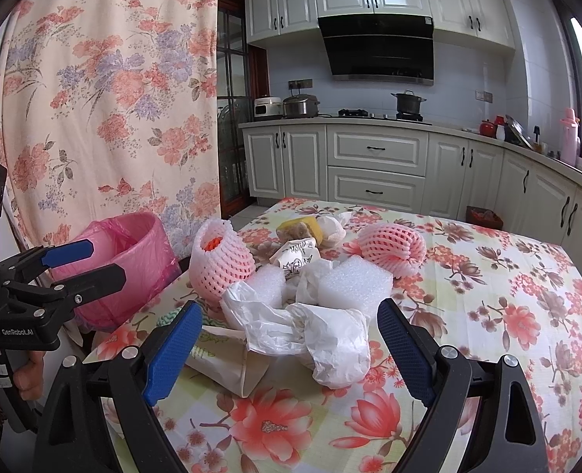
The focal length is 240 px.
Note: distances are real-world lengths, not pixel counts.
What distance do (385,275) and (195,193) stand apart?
648mm

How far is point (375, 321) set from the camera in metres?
0.258

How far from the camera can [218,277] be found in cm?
23.3

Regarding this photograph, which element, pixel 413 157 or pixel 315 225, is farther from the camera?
pixel 413 157

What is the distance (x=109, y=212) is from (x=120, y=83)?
0.327 metres

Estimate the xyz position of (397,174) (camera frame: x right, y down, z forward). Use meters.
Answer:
(0.750, -0.434, 1.536)

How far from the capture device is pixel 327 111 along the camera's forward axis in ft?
6.613

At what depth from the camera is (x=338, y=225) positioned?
1.306ft

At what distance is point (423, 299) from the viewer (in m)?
0.275

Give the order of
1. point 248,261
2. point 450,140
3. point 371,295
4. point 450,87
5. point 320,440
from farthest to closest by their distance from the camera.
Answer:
point 450,87
point 450,140
point 248,261
point 371,295
point 320,440

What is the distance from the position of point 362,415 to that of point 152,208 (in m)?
0.644

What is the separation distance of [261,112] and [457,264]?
2.074 metres

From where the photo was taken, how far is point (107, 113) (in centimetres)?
38.9

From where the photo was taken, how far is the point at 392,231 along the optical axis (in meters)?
0.305

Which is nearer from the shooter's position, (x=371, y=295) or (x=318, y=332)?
(x=318, y=332)

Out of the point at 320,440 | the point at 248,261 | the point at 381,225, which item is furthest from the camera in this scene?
the point at 381,225

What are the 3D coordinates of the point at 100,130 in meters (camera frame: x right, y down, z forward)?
(-0.450, -0.254, 0.394)

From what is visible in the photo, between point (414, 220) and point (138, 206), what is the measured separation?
668mm

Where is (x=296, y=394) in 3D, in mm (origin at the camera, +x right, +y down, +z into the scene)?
(5, 147, 190)

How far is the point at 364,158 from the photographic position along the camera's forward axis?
159.7 centimetres

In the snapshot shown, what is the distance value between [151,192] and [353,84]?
6.499 ft

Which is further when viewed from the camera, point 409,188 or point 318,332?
point 409,188

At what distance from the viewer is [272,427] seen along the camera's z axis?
6.31 inches
